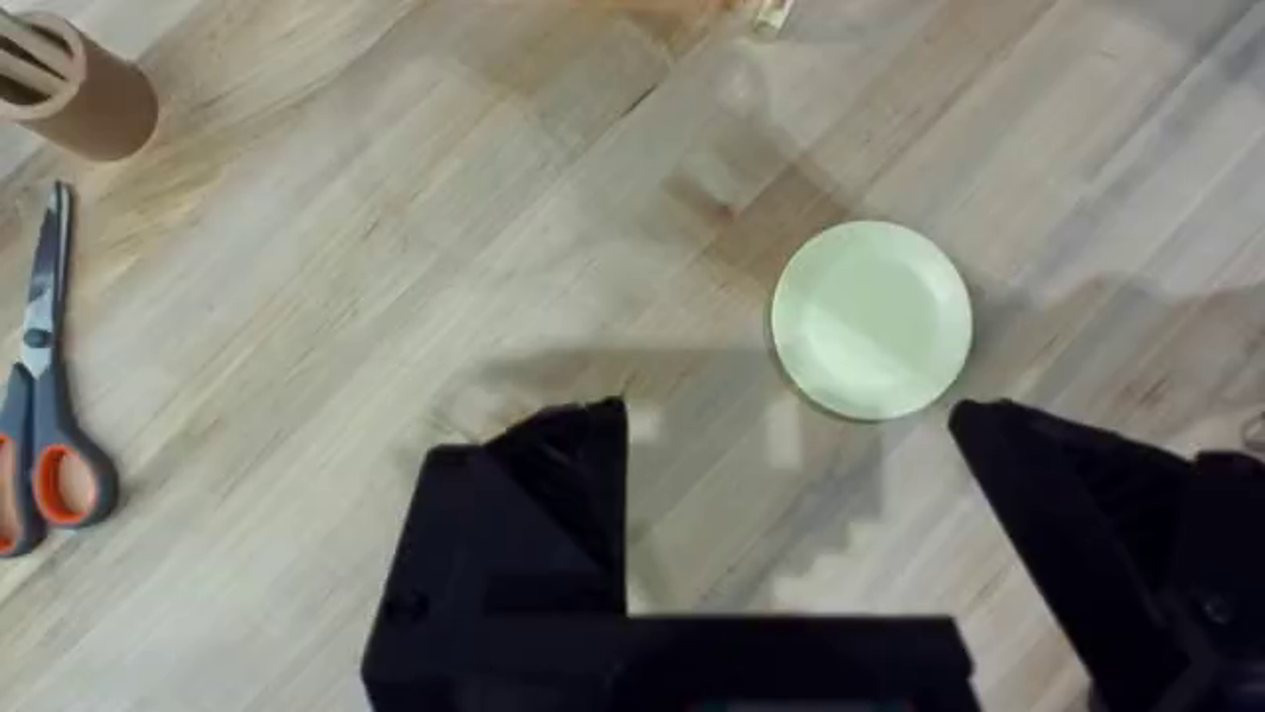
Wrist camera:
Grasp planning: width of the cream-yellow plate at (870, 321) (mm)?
117
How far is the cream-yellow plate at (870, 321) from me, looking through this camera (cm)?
41.5
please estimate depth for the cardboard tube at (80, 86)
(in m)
0.369
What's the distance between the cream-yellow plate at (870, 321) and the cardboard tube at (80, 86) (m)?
0.440
